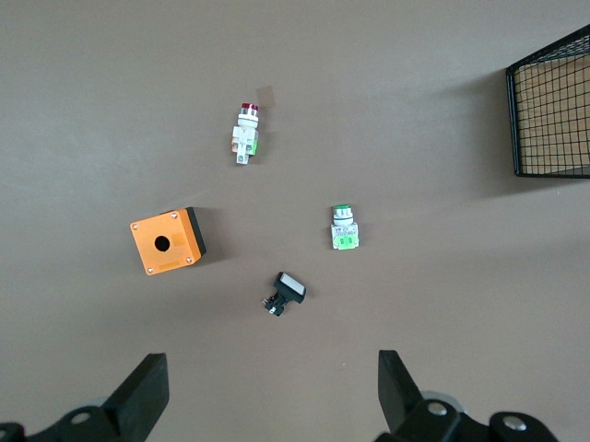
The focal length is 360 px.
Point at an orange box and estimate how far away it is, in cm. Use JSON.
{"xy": [169, 239], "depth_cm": 48.6}
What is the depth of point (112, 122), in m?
0.53
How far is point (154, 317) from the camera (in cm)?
57.5
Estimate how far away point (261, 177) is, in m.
0.54
